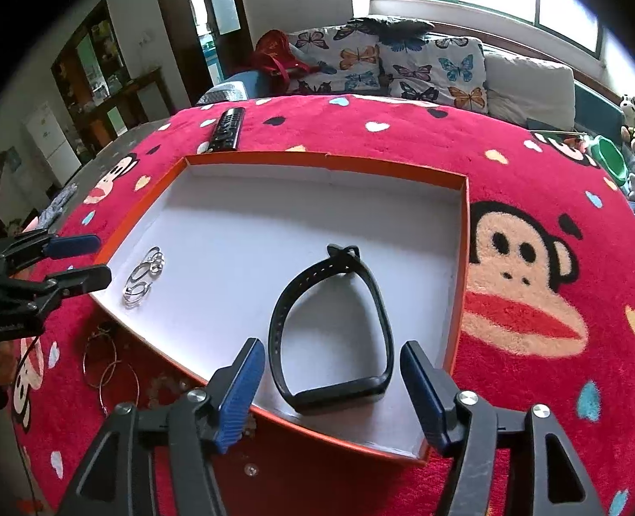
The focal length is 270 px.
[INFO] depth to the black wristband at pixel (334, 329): 15.0 centimetres
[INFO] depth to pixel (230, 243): 20.8 centimetres
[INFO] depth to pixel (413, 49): 105.2 centimetres
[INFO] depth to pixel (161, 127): 46.9 centimetres
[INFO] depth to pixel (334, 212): 20.8 centimetres
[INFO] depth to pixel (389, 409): 11.7 centimetres
